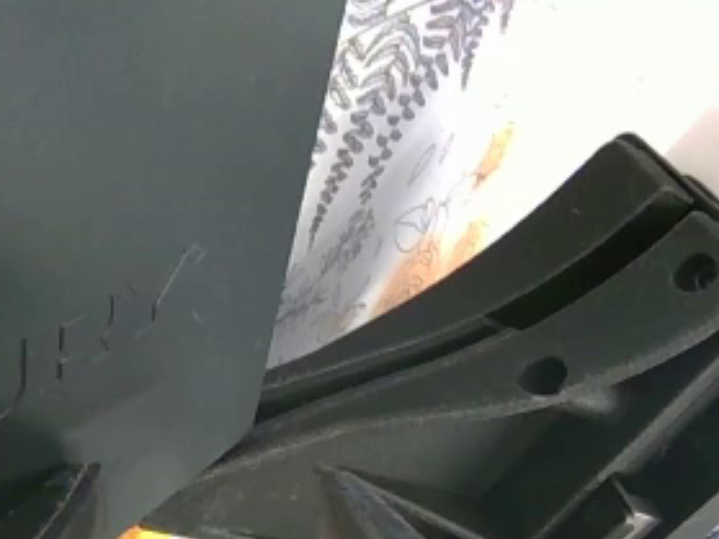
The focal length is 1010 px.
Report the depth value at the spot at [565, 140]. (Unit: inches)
15.1
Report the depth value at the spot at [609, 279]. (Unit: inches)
8.4
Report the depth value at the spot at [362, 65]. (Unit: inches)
8.6
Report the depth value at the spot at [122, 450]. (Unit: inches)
6.0
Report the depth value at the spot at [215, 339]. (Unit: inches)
6.3
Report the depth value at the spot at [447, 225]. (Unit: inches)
12.4
